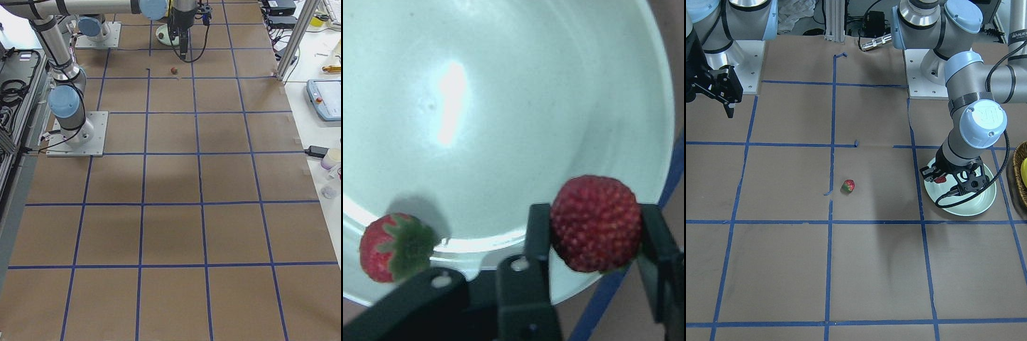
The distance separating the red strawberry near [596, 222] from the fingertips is 3.4 cm.
